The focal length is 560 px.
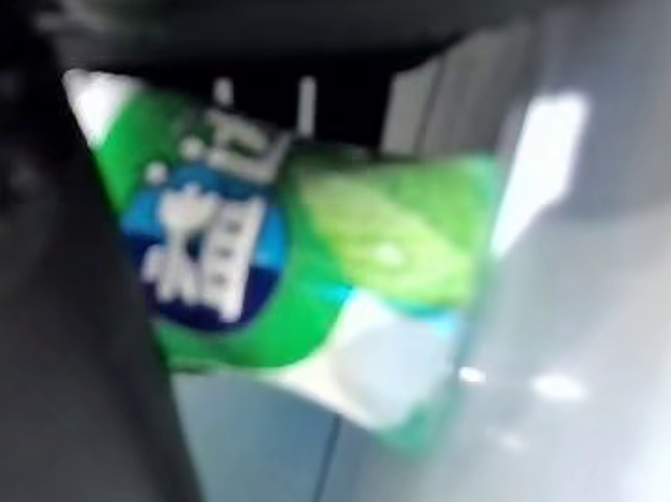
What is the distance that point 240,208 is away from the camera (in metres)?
0.079

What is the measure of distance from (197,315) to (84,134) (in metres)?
0.031

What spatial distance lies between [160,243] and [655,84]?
64mm

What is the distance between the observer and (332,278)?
3.12 inches

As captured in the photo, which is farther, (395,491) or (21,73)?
(395,491)

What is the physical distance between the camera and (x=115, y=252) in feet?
0.190

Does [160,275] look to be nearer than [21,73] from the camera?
No

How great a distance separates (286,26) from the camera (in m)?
0.059

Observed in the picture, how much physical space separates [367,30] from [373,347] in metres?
0.042

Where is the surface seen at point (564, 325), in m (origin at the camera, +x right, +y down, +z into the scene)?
(0.026, 0.008, 0.071)

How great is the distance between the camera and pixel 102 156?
79 mm

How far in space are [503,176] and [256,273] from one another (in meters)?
0.037

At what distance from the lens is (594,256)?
0.069 meters

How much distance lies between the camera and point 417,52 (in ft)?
0.274

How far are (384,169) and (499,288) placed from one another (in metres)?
0.022

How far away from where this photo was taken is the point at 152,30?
0.187ft

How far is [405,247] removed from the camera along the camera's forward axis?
0.079 meters

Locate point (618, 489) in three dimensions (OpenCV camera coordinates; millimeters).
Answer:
(27, 23, 62)

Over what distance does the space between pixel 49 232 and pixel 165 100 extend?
39 mm

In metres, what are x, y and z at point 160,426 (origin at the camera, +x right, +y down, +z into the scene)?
(-0.020, 0.020, 0.064)

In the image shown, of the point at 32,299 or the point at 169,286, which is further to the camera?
the point at 169,286
